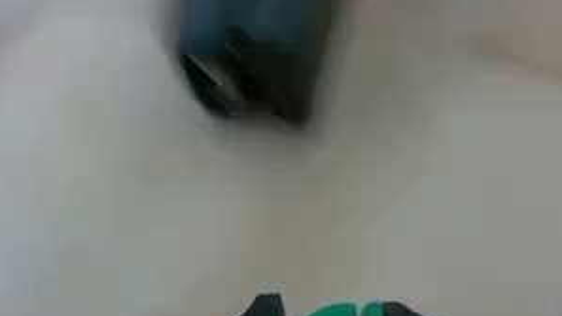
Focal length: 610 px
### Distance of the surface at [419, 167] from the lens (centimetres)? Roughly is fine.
15 centimetres, roughly.

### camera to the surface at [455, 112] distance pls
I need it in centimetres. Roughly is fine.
Looks like 16 centimetres.

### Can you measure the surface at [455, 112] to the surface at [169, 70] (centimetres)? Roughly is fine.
roughly 8 centimetres

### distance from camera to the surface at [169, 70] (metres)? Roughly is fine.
0.18 metres or so.

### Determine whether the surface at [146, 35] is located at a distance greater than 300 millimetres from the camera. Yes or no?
No.

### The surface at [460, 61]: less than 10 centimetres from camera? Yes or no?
No.

